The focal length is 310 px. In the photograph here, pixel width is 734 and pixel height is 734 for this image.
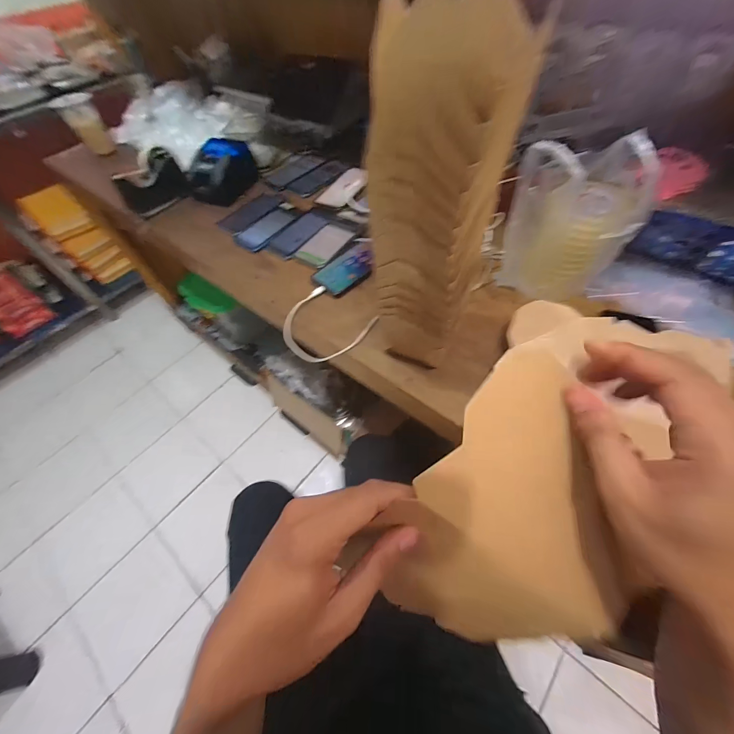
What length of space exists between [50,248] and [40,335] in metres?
0.450

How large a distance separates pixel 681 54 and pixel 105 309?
7.387 ft

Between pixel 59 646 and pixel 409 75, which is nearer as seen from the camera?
pixel 409 75

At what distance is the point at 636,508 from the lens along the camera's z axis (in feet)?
0.552

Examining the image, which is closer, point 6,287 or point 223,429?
point 223,429

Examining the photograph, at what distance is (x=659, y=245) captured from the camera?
538 mm

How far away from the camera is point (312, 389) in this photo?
895mm

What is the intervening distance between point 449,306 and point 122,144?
1.253 m

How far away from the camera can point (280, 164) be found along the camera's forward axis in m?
0.859

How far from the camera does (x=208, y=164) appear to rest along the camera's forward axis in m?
0.721

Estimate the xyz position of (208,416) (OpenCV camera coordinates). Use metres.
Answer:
(-0.669, 0.208, 1.323)

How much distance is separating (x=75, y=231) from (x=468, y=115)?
205.6 cm

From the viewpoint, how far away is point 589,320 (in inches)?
17.02

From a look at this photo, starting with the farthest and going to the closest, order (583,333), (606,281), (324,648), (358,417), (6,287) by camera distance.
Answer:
(6,287), (358,417), (606,281), (583,333), (324,648)

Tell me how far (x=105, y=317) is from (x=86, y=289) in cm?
15.6

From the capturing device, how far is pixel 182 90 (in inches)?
41.87

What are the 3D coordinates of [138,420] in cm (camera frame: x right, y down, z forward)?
(-105.1, 24.6, 143.6)

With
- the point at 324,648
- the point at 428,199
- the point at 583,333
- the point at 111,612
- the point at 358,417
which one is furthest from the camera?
the point at 111,612

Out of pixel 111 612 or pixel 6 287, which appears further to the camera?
pixel 6 287

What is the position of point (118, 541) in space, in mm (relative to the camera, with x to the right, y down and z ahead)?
(-855, 601, 1076)

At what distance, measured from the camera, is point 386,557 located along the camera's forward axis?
19.0 cm

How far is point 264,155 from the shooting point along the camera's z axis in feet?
2.781

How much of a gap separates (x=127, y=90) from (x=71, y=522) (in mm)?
1444
